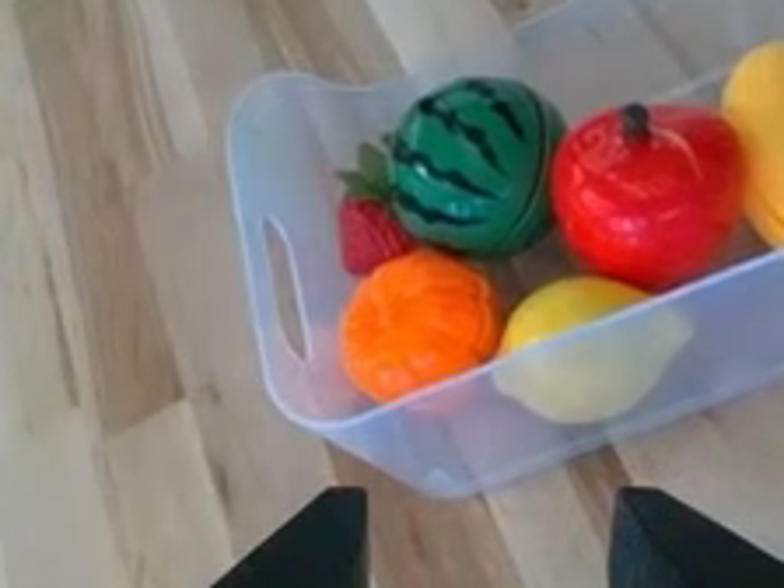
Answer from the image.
After a left-right flip of the image, is the red round fruit located at [652, 169] to the left or right of the striped watermelon?
A: left
B: right
Answer:
A
Wedging a spacer between the striped watermelon and the red round fruit located at [652, 169], should it be placed just right or left of the red round fruit located at [652, 169] in the image?
A: right
B: left
Answer:
B
With pixel x increasing to the right, is the image centre's x minus the lemon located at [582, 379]'s x-coordinate positive or negative?
A: positive
B: negative
Answer:
B
